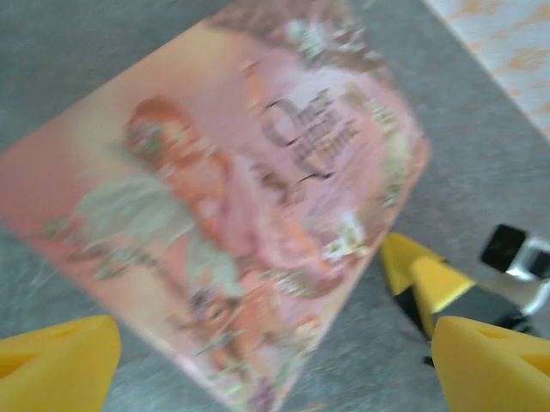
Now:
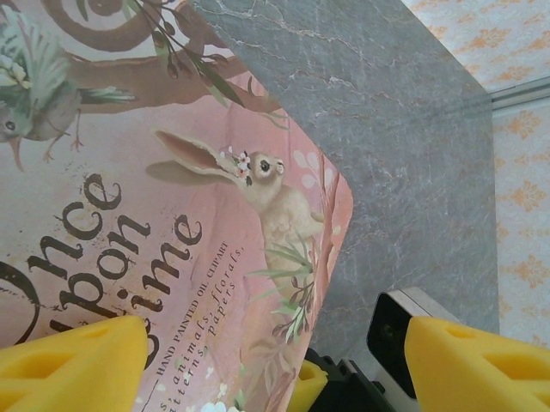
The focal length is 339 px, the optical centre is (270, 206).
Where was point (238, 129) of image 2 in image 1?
[379, 91]
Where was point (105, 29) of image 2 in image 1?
[337, 35]
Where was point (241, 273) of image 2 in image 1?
[372, 155]
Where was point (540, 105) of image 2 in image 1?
out of view
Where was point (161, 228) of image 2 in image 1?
[345, 117]
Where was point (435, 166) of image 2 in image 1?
[497, 195]
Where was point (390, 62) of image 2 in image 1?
[466, 106]
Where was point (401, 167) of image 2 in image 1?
[467, 185]
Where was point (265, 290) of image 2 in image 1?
[381, 169]
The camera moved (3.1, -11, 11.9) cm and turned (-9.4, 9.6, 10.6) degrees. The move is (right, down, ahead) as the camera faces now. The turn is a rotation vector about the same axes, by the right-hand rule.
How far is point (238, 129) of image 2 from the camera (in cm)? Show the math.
Match in image 1: (379, 91)
Lens distortion: small
Without the rotation = (379, 91) rotated by (9.4, -9.6, -10.6) degrees = (296, 16)
Shift in y = 16 - 129 = -113 px
Pixels from centre = 16 - 206 = -190 px
Depth = (focal length × move down - pixels from centre × move ahead) / shift = (339 × (-11) - (-190) × 11.9) / (-113) = (-3729 - (-2261)) / (-113) = -1468 / (-113) = 13.0 cm
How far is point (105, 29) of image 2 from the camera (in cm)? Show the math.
Match in image 1: (337, 35)
Lens distortion: small
Without the rotation = (337, 35) rotated by (9.4, -9.6, -10.6) degrees = (243, -44)
Shift in x = 243 - 105 = 138 px
Pixels from centre = 243 - 270 = -27 px
Depth = (focal length × move right - pixels from centre × move ahead) / shift = (339 × 3.1 - (-27) × 11.9) / 138 = (1050.9 - (-321.3)) / 138 = 1372.2 / 138 = 9.9 cm
